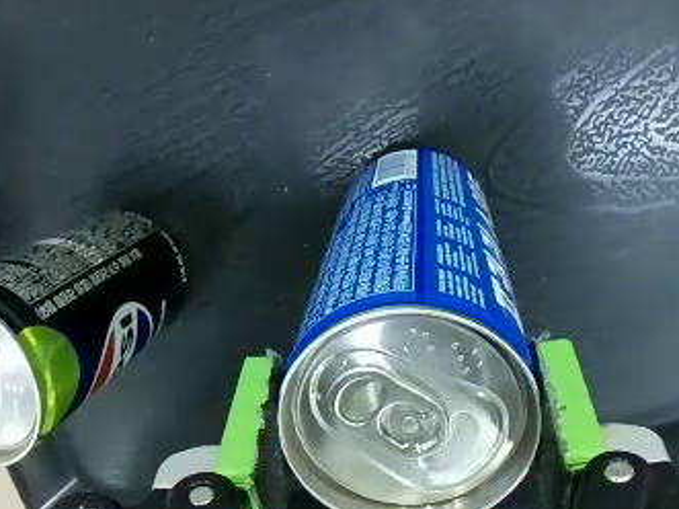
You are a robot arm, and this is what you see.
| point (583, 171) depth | 28.1 centimeters. |
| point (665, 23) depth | 26.0 centimeters. |
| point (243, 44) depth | 28.6 centimeters. |
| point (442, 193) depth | 20.5 centimeters. |
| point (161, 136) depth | 30.1 centimeters. |
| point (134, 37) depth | 29.1 centimeters. |
